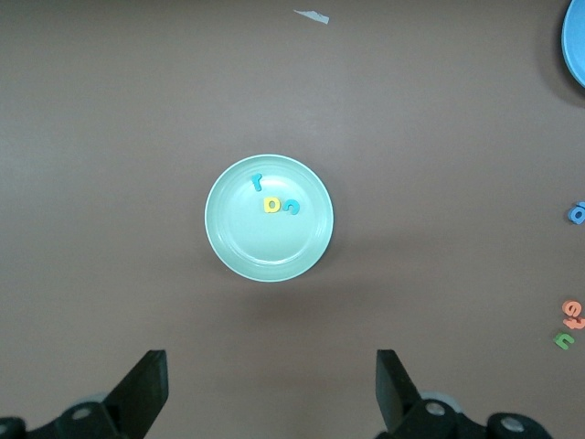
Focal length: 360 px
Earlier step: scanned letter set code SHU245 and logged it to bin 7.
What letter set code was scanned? SHU245
Given 300 millimetres, is the pale mint-green plate at (239, 251) nearer the camera than that? Write 1 for yes and 0 for no. 0
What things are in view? Plate, colourful letters, blue round object, scrap of tape or paper, gripper fingers
So how far away from us is the spot at pixel (105, 72) in this picture (mm)? Around 549 millimetres.
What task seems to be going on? Probably placing toy letters on a plate
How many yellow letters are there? There is one yellow letter.
